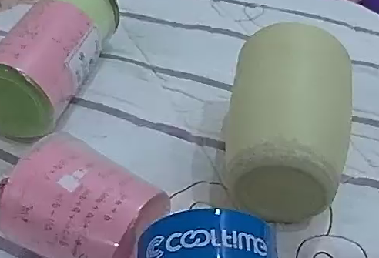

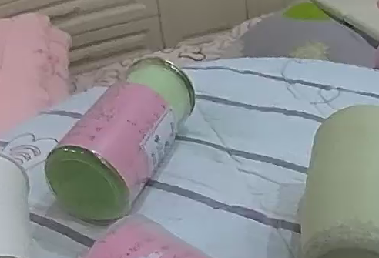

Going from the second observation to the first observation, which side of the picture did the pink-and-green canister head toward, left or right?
left
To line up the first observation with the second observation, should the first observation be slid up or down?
down
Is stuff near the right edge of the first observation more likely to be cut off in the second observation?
yes
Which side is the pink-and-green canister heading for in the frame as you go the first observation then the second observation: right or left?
right
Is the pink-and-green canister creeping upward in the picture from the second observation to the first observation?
yes
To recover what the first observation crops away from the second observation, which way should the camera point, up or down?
up
